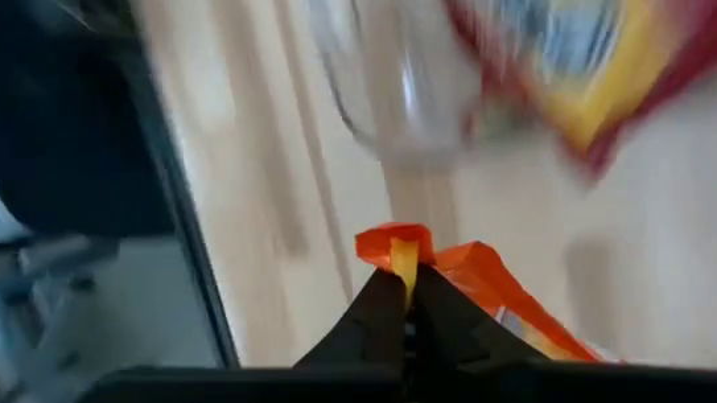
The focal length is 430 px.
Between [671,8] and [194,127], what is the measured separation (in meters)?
0.263

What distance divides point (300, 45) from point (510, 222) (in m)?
0.152

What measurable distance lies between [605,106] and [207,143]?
0.748 feet

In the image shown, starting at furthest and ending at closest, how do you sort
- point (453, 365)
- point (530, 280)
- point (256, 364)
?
point (256, 364)
point (530, 280)
point (453, 365)

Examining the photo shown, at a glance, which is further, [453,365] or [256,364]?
[256,364]

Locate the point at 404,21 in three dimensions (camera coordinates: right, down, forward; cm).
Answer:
(2.4, -9.3, 22.5)

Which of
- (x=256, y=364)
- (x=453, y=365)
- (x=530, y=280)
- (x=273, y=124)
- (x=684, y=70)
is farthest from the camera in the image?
(x=256, y=364)

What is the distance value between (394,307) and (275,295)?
8.68 inches

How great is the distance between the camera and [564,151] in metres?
0.212

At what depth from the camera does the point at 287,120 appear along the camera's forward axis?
25.9cm

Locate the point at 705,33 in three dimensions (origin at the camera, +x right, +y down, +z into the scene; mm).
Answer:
(148, -71, 183)

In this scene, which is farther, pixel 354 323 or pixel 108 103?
pixel 108 103

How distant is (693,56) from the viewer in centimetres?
18.6

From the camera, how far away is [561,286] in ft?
0.730

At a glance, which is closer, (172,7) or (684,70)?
(684,70)

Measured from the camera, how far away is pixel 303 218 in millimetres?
268

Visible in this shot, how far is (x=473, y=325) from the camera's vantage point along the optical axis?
0.072 meters

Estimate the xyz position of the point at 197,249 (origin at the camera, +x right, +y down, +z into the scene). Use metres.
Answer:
(-0.113, 0.034, 0.303)

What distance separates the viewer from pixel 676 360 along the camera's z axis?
0.688 feet

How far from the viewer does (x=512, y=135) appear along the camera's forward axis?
21.7 centimetres

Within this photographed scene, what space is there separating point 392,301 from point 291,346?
228mm

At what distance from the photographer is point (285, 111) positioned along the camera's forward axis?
0.258m

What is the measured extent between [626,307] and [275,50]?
0.767ft
